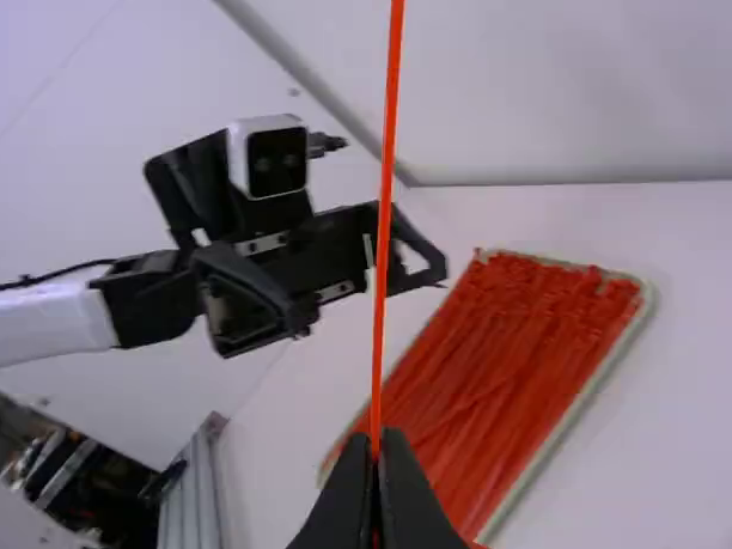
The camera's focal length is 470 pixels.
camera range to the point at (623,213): 19.4 in
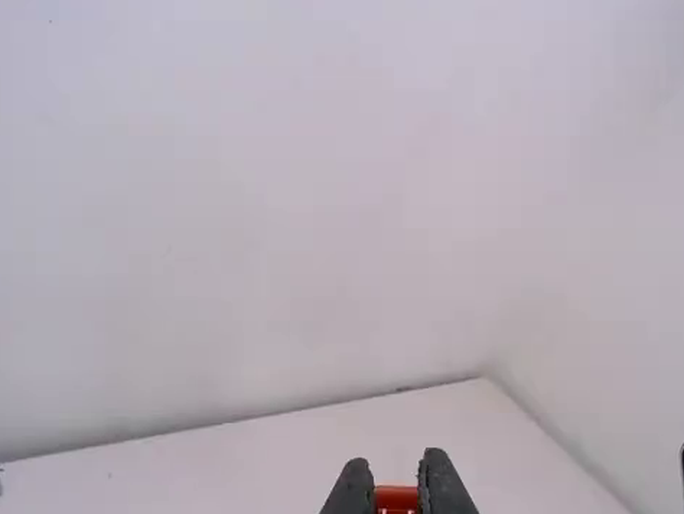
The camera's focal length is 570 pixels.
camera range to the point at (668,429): 31.5 in
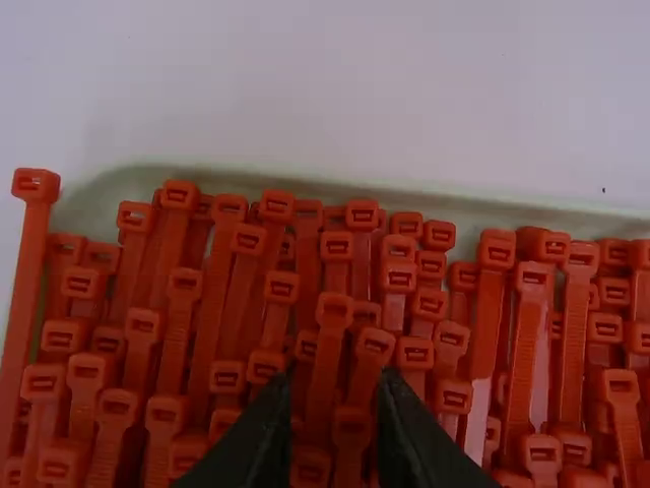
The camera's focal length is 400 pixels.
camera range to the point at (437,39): 5.4 in
